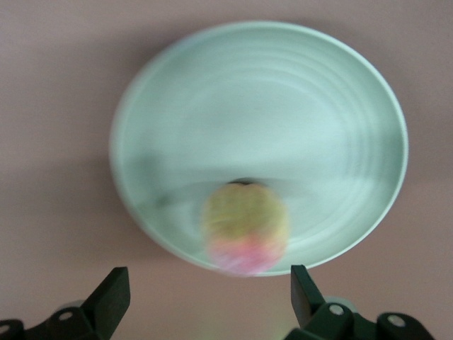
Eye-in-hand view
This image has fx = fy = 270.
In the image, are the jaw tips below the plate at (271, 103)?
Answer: yes
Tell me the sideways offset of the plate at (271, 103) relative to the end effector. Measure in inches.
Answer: 1.8 right
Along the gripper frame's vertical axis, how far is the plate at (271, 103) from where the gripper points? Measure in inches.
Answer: 4.2 up
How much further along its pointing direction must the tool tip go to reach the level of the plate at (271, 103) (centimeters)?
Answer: 5.9
